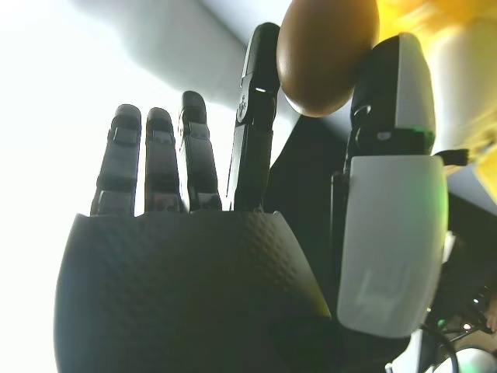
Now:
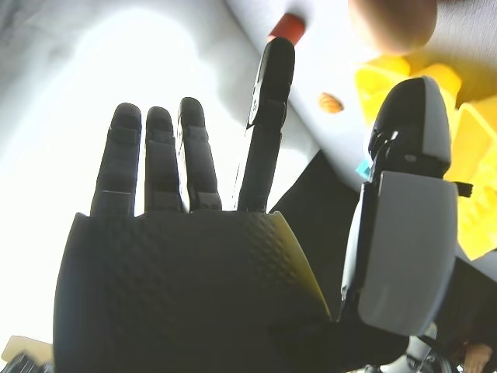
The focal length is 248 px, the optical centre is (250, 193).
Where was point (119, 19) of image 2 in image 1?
out of view
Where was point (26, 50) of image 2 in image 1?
out of view
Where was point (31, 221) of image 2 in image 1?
out of view
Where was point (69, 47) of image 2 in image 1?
out of view
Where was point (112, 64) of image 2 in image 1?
out of view
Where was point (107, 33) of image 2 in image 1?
out of view
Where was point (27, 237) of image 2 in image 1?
out of view
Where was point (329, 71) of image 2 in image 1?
out of view
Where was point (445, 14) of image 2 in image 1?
out of view
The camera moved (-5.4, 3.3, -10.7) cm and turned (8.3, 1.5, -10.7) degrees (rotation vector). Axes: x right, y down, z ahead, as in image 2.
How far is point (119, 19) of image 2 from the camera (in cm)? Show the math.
Same point in image 1: out of view, so can't triangulate
Depth by eye ≈ 27.4 cm
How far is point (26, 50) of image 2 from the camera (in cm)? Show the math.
Same point in image 1: out of view, so can't triangulate
Depth by eye ≈ 24.4 cm
